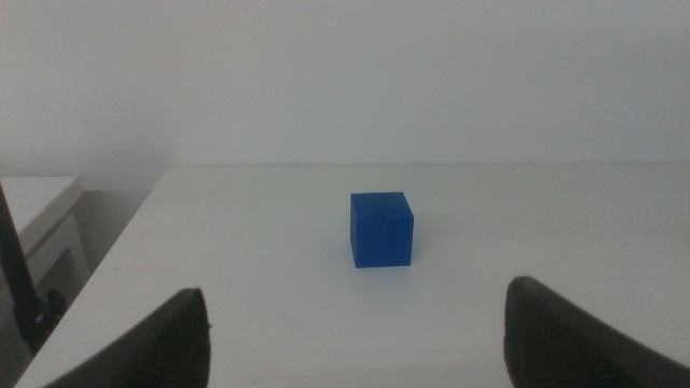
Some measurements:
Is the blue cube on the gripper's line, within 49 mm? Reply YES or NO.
NO

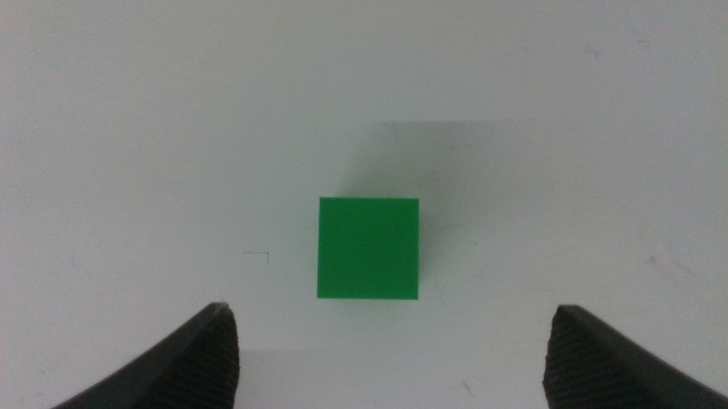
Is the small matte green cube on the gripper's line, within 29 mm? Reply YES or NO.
NO

